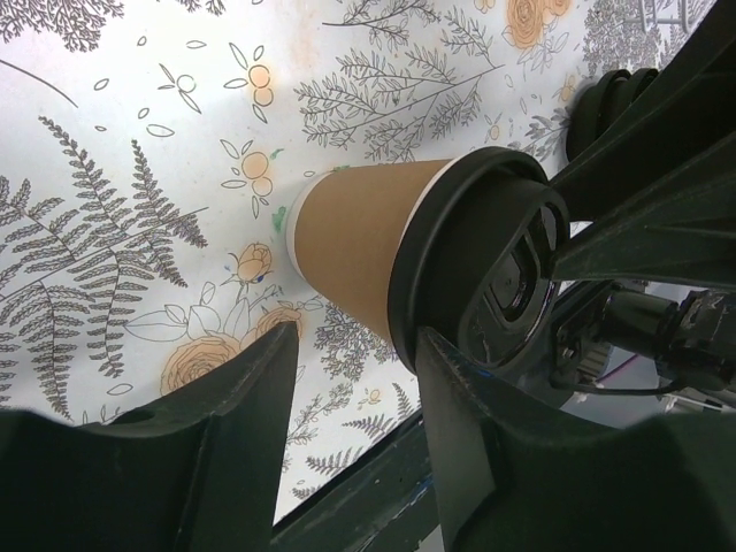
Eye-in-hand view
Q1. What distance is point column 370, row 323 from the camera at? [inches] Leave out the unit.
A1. 6

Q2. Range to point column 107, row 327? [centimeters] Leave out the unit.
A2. 18

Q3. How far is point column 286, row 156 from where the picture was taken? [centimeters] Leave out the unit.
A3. 21

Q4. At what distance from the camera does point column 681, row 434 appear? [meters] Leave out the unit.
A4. 0.03

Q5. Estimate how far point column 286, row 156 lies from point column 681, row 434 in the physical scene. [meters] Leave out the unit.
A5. 0.20

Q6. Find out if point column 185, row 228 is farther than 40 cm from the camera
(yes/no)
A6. no

